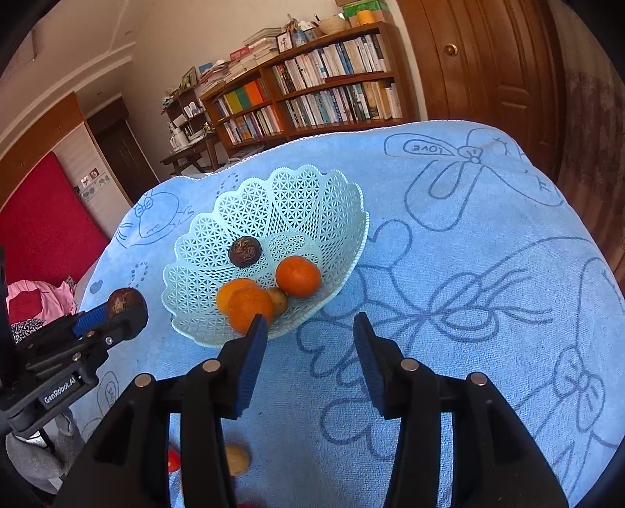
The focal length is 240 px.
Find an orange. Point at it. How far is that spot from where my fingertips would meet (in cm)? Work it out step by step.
Where the fingertips would meet: pixel (312, 324), depth: about 12.9 cm
Orange: pixel (298, 276), depth: about 19.5 cm
Ahead = object depth - fingertip depth = 19.5 - 12.9 = 6.6 cm
Right of the fingertips: about -1.1 cm
Down from the fingertips: about -2.2 cm
Total distance = sqrt(ahead^2 + right^2 + down^2) = sqrt(6.6^2 + (-1.1)^2 + (-2.2)^2) = 7.0 cm
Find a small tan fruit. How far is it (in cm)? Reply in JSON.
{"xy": [278, 297], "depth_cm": 20.1}
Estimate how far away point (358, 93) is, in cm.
103.8
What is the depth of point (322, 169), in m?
0.380
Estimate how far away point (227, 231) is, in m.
0.292
